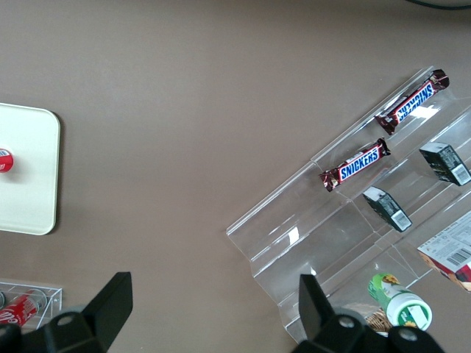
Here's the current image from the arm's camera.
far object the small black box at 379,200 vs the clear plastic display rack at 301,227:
clear plastic display rack
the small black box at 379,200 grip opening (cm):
3.4
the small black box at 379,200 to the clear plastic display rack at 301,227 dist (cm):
18.0
